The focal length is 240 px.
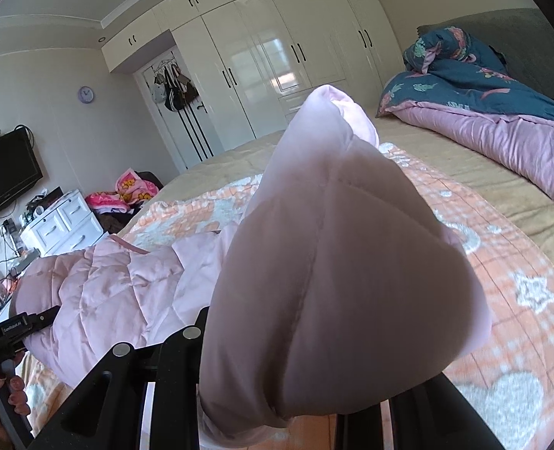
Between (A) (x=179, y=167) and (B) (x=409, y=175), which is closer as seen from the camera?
(B) (x=409, y=175)

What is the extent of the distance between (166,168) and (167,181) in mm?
220

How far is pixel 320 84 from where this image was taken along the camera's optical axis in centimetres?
221.7

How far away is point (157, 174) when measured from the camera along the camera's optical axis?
9.373 ft

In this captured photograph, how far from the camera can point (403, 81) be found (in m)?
0.866

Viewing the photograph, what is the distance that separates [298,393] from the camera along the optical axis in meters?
0.051

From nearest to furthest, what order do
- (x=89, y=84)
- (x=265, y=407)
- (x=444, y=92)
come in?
(x=265, y=407) < (x=444, y=92) < (x=89, y=84)

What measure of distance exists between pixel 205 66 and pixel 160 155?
1.470 metres

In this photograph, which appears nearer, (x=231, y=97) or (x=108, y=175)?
(x=108, y=175)

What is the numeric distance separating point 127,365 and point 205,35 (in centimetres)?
295.9

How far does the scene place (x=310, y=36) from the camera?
6.286 feet

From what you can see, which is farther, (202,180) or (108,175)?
(108,175)

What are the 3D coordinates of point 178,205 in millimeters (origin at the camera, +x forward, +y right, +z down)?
(770, -343, -71)

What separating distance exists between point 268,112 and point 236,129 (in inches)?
16.55

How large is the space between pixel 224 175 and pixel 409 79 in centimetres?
100.0

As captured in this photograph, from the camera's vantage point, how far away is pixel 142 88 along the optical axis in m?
2.676

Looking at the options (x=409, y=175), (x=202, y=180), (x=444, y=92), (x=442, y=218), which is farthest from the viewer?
(x=202, y=180)

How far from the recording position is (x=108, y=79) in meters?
2.027

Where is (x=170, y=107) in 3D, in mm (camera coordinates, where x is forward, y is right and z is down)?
(2783, -1479, -1677)

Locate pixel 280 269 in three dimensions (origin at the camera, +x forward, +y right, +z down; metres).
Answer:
(0.065, 0.001, 0.013)

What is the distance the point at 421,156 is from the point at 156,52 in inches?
136.26

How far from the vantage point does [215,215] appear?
63.4cm

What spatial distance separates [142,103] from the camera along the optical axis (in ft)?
8.997
